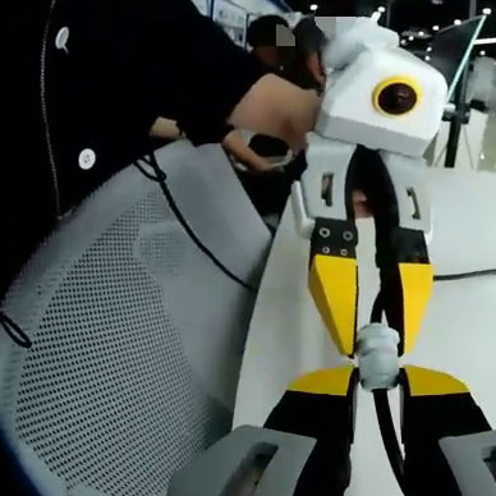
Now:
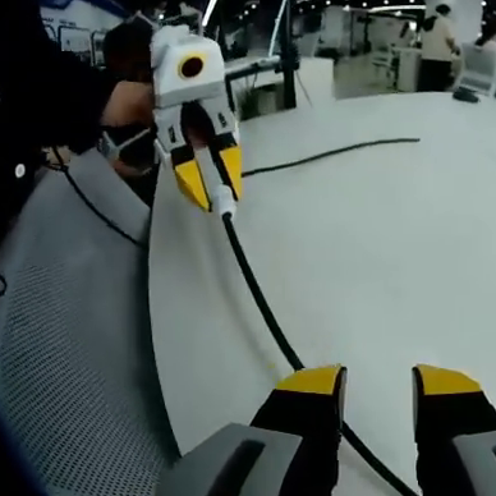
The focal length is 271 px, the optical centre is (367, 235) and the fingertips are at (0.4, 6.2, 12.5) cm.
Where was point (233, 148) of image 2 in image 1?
[422, 265]
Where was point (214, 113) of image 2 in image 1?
[401, 184]
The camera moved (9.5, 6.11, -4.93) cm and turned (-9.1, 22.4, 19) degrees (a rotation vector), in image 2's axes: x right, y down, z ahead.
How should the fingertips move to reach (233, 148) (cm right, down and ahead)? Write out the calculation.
Same point in image 1: (422, 265)
Lens distortion: too large to triangulate
Depth by eye ≈ 21.9 cm
Right of the camera ≈ -12.3 cm
Down from the camera ≈ -7.9 cm
From the fingertips = (right, down, depth) - fingertips = (-12.3, -7.9, 21.9) - (0.4, 6.2, 12.5) = (-12.7, -14.1, 9.4) cm
Would the fingertips close on that exact spot? no
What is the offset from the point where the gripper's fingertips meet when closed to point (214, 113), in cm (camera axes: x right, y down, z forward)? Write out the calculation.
Same point in image 1: (401, 184)
Lens distortion: too large to triangulate
Depth by eye ≈ 21.9 cm
Right of the camera ≈ -15.3 cm
Down from the camera ≈ -12.2 cm
From the fingertips = (right, down, depth) - fingertips = (-15.3, -12.2, 21.9) - (0.4, 6.2, 12.5) = (-15.7, -18.4, 9.4) cm
Would the fingertips close on that exact spot? no
